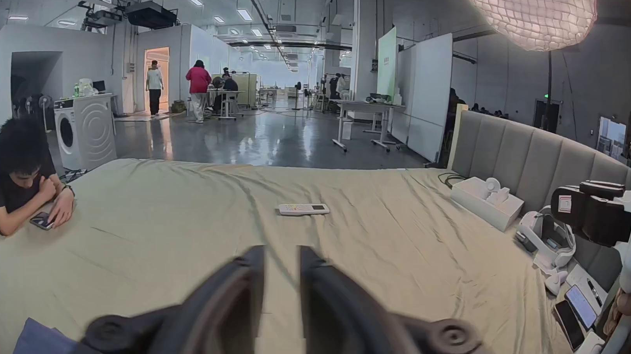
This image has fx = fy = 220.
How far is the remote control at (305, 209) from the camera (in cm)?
69.0
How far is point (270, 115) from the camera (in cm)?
605.4
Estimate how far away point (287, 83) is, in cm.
677.6
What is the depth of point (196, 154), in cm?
284.3
